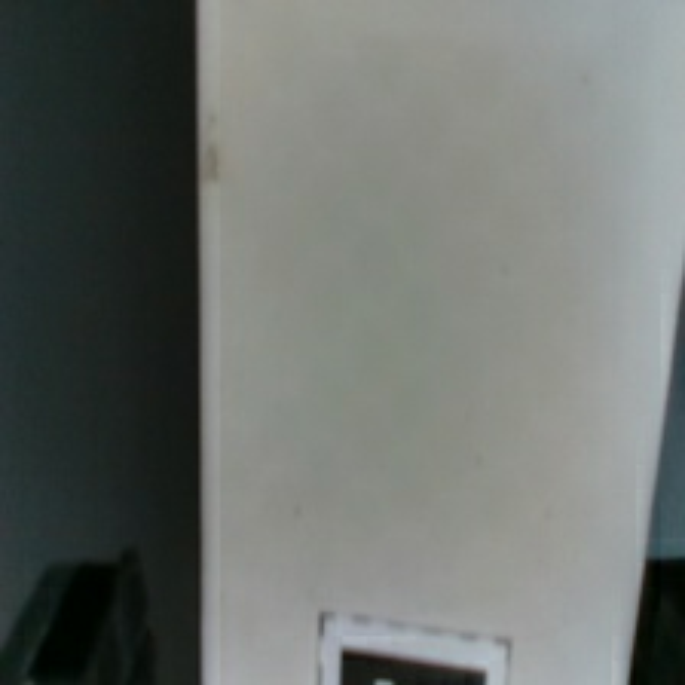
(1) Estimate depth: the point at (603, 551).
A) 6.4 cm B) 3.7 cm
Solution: A) 6.4 cm
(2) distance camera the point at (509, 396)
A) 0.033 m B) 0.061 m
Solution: B) 0.061 m
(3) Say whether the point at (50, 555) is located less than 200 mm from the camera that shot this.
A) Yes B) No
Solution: A) Yes
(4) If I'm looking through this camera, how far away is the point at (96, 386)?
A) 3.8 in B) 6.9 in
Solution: A) 3.8 in
